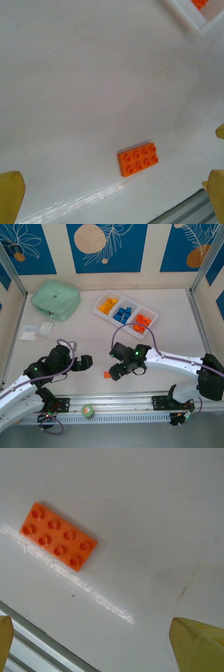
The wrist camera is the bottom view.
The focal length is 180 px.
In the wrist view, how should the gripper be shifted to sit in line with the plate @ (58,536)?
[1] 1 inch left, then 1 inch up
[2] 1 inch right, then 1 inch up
1
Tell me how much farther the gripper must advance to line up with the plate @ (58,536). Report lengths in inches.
3 inches
